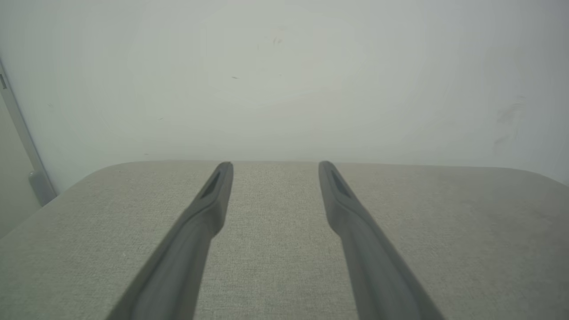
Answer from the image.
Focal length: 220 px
Q1. Determine whether pixel (306, 155) is located at a distance greater than 360 millimetres from the camera. Answer yes or no.
A1. Yes

Q2. Determine whether pixel (107, 22) is located at a distance greater than 200 millimetres from the camera. Answer yes or no.
A2. Yes

Q3. Determine whether pixel (126, 68) is located at a distance greater than 930 millimetres from the camera. Answer yes or no.
A3. No

Q4. Determine whether pixel (104, 114) is located at a distance greater than 900 millimetres from the camera. Answer yes or no.
A4. No

Q5. Determine whether pixel (496, 74) is located at a distance greater than 400 millimetres from the camera. Answer yes or no.
A5. Yes

Q6. Determine whether pixel (241, 88) is located at a distance greater than 1400 millimetres from the camera. Answer yes or no.
A6. No

Q7. Can you tell how far pixel (78, 258) is from the camera? Roughly is fine. Spell it out.
A7. Two hundred forty millimetres

Q8. Measure the straight-line distance from pixel (126, 68) to pixel (496, 74). Roughly is fine. Spell it out.
A8. One thousand twelve millimetres

